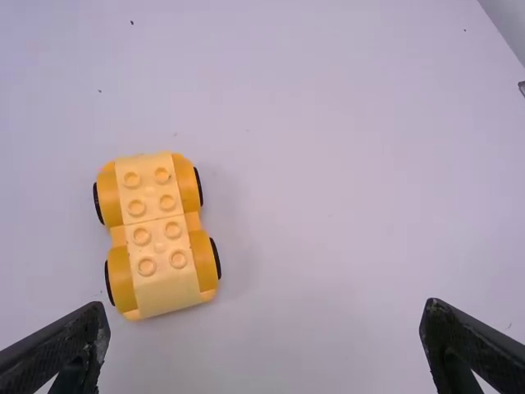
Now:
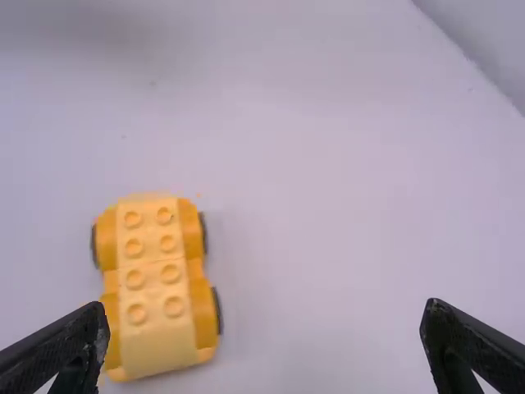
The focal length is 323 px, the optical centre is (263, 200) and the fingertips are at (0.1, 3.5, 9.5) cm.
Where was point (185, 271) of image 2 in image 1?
[185, 226]
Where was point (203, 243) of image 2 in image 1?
[199, 198]
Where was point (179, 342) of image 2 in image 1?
[184, 288]
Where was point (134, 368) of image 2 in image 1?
[147, 309]
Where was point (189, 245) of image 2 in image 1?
[186, 200]
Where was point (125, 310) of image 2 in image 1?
[136, 264]
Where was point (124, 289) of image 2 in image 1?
[132, 245]
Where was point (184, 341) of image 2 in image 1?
[189, 286]
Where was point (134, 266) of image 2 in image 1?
[139, 224]
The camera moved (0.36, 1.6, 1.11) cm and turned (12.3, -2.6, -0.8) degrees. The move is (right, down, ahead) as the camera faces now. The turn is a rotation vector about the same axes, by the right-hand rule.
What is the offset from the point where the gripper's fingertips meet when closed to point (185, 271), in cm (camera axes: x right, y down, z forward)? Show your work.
Same point in image 1: (185, 226)
Lens distortion: small
With the camera's turn undone = (185, 226) rotated by (-12.3, 2.6, 0.8) degrees = (197, 296)
Shift in y = 296 − 271 = 25 px
Pixels from centre = 296 − 200 = 96 px
Depth = (focal length × move down − pixels from centre × move ahead) ÷ shift = (323 × 1.6 − 96 × 1.11) ÷ 25 = (516.8 − 106.56) ÷ 25 = 410.24 ÷ 25 = 16.4 cm
Right of the camera = (x − centre x) × depth ÷ focal length = (185 − 263) × 16.4 ÷ 323 = -4.0 cm
Down from the camera = (y − centre y) × depth ÷ focal length = (271 − 200) × 16.4 ÷ 323 = 3.6 cm
Offset = (right, down, depth) − fingertips = (-4.0, 3.6, 16.4) − (0.1, 3.5, 9.5) = (-4.1, 0.1, 6.9) cm
Between the fingers? no
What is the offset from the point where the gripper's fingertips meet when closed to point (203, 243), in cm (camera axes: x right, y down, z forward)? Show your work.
Same point in image 1: (199, 198)
Lens distortion: small
With the camera's turn undone = (199, 198) rotated by (-12.3, 2.6, 0.8) degrees = (212, 267)
Shift in y = 267 − 243 = 24 px
Pixels from centre = 267 − 200 = 67 px
Depth = (focal length × move down − pixels from centre × move ahead) ÷ shift = (323 × 1.6 − 67 × 1.11) ÷ 24 = (516.8 − 74.37) ÷ 24 = 442.43 ÷ 24 = 18.4 cm
Right of the camera = (x − centre x) × depth ÷ focal length = (203 − 263) × 18.4 ÷ 323 = -3.4 cm
Down from the camera = (y − centre y) × depth ÷ focal length = (243 − 200) × 18.4 ÷ 323 = 2.4 cm
Offset = (right, down, depth) − fingertips = (-3.4, 2.4, 18.4) − (0.1, 3.5, 9.5) = (-3.5, -1.1, 8.9) cm
Between the fingers? no
